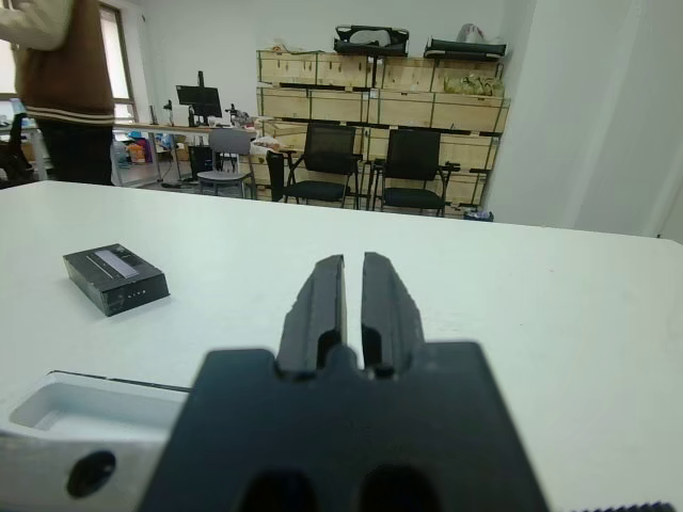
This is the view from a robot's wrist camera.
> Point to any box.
(85, 411)
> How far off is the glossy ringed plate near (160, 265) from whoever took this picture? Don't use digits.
Not in view
